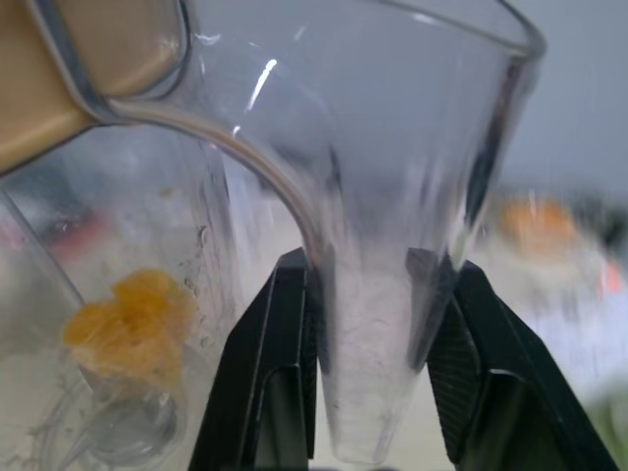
- Could you estimate how far the spot at (224,352) is from the camera? Roughly is fine.
- Approximately 63 mm
- Given 51 mm, is the spot at (532,338) nearer the camera than that?
- No
- Along the viewing direction, how far away is the spot at (227,351)? Roughly is fine.
- Approximately 63 mm
- Calculate the distance from the spot at (224,352) to the spot at (532,338). Roughly is fine.
- Approximately 52 mm
